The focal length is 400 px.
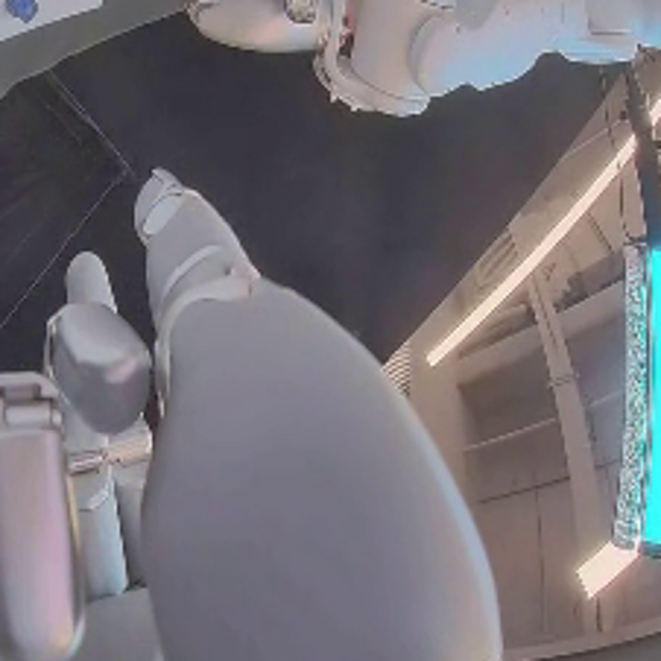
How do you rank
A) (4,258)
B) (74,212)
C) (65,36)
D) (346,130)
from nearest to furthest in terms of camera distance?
(65,36) < (4,258) < (74,212) < (346,130)

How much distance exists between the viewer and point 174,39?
89.0cm

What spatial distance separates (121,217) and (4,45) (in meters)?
0.784

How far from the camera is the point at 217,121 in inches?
40.57

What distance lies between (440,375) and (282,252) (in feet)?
5.793

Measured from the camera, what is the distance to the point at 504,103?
1.160m

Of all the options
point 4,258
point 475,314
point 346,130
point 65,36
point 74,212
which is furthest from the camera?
point 475,314

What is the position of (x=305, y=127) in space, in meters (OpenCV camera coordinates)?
(-0.051, -0.463, 1.093)

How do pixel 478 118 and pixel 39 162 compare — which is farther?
pixel 478 118

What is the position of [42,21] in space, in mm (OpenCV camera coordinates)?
(-254, -250, 267)

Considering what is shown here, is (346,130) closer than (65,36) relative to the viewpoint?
No

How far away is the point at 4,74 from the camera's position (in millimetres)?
276

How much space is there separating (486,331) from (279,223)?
7.321 feet

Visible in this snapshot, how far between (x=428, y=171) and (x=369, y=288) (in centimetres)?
37.5

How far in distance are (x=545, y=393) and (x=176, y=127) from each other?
9.312ft

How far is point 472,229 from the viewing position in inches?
53.77

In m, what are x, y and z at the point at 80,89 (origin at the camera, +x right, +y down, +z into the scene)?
(-0.659, -0.568, 0.880)

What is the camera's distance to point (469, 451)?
2918mm

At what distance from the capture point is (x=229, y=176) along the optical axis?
1.119 meters

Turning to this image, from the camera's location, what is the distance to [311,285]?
4.448 feet

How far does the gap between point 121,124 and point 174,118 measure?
157 millimetres

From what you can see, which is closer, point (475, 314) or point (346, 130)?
point (346, 130)

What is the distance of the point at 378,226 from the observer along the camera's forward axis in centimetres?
129.6
